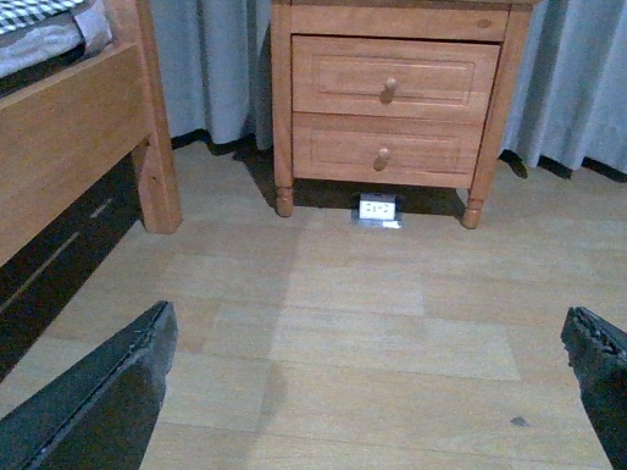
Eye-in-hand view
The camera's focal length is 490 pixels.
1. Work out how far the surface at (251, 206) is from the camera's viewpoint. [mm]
Close to 1161 millimetres.
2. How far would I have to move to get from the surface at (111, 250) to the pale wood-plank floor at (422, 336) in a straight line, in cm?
roughly 64.2 centimetres
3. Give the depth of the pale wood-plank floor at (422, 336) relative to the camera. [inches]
Roughly 31.6 inches.
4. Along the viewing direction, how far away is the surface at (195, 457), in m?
Approximately 0.624 metres.
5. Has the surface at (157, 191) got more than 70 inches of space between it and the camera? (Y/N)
N
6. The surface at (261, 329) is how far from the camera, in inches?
It's about 32.2 inches away.
